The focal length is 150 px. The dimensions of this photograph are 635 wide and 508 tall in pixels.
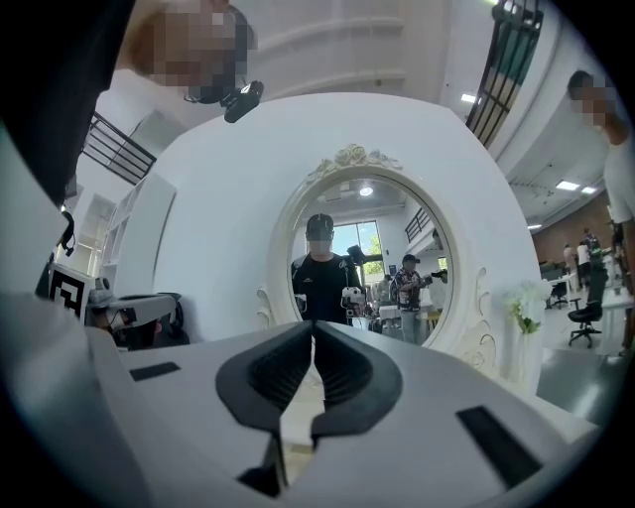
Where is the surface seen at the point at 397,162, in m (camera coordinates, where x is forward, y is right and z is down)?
(0.392, 0.251, -0.274)

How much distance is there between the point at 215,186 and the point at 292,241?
61.5 cm

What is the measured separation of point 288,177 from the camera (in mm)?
555

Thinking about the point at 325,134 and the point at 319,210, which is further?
the point at 325,134

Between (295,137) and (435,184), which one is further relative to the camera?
(295,137)

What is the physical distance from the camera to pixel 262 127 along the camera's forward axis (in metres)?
0.749

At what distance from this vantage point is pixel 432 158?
1.386ft

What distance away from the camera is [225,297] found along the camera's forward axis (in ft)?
1.581

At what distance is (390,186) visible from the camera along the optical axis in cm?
44.1

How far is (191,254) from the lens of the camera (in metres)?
0.593

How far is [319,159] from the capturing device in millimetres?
543

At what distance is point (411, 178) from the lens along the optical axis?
373 mm

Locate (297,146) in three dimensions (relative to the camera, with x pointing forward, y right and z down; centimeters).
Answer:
(60.1, -8.7, -47.5)

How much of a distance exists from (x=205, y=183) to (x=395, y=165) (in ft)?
3.178

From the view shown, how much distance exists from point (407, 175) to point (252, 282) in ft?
1.932

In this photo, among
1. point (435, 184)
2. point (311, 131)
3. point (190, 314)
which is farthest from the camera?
point (311, 131)

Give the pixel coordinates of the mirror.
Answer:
(363, 253)

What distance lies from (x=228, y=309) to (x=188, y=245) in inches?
17.12
